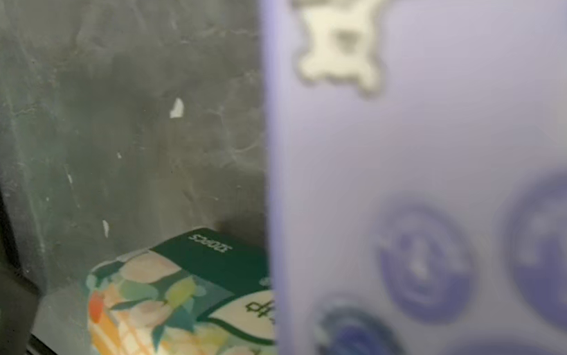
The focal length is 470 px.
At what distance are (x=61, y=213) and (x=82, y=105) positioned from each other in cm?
10.2

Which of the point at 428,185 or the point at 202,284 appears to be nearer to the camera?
the point at 428,185

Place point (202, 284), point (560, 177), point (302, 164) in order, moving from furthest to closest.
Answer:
point (202, 284) > point (302, 164) > point (560, 177)

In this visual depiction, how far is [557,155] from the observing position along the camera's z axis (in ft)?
0.108

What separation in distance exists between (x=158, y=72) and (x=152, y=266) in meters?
0.081

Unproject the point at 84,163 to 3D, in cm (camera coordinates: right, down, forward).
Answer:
(-11.2, -0.4, 28.1)

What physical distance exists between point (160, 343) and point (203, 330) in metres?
0.013

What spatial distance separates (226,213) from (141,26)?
0.077 meters

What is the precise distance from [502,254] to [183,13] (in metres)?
0.161

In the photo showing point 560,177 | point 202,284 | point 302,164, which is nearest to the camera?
point 560,177

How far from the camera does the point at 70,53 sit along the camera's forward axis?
259mm

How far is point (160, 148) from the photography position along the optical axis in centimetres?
21.1

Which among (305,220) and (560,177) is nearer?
(560,177)

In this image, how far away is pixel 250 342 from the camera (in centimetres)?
10.4

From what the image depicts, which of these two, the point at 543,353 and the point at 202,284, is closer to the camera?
the point at 543,353

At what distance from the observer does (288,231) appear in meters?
0.058

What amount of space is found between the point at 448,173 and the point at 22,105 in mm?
358

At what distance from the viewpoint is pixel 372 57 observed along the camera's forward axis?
45 mm

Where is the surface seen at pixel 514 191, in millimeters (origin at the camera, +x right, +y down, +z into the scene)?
(18, 1, 36)

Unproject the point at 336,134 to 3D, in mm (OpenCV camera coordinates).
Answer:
(6, -4, 49)

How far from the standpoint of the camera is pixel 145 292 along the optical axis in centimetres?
13.6

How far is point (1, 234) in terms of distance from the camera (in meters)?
0.493

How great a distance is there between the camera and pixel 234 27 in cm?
15.9
